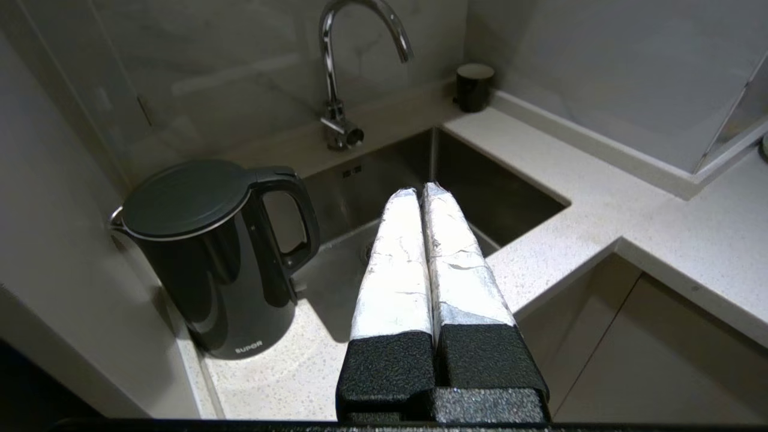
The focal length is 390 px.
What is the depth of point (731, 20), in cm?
57.8
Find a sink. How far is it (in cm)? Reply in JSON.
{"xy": [480, 197], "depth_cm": 94.6}
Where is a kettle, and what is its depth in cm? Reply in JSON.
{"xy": [219, 257], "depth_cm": 40.8}
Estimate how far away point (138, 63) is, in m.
0.64
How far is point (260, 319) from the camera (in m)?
0.49
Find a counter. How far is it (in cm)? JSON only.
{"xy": [288, 372], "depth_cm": 49.9}
